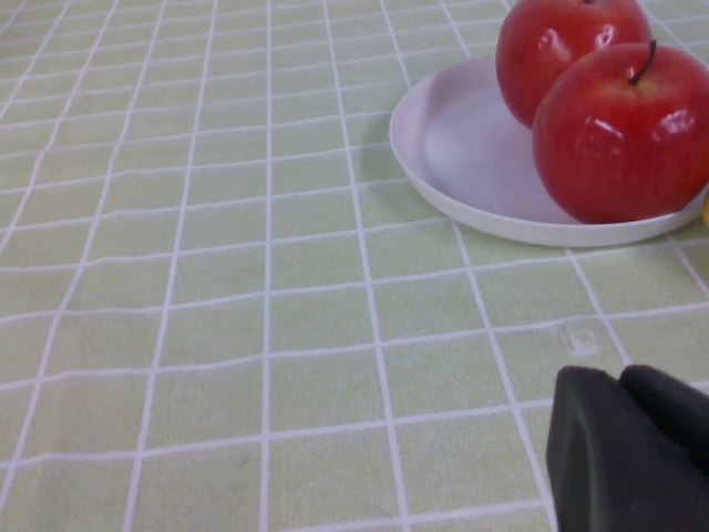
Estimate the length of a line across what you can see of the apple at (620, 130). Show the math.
Physical span ≈ 7.8 cm
Edge pixels: (620, 44), (620, 222)
Span in pixels = 222 − 44 = 178 px
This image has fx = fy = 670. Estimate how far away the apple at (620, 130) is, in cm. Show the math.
Distance = focal length × physical span / span in pixels = 670 × 7.8 / 178 = 29.4 cm
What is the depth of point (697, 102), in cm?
27.6
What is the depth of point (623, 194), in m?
0.291
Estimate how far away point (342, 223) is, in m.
0.355
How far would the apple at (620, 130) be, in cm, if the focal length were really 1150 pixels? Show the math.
Distance = focal length × physical span / span in pixels = 1150 × 7.8 / 178 = 50.4 cm
